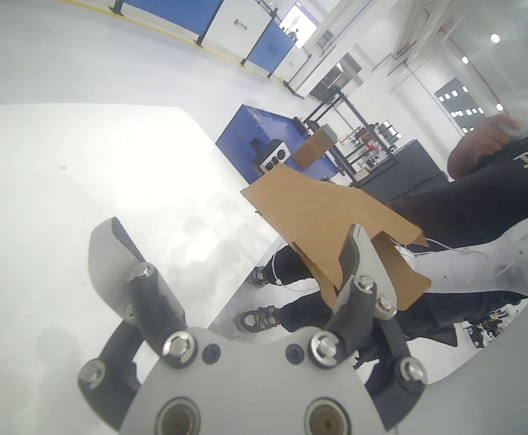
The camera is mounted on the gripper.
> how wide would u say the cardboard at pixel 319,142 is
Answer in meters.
~0.087 meters
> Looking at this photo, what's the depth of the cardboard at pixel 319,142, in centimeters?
~74.6 centimeters
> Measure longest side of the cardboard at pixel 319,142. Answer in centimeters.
~15.4 centimeters
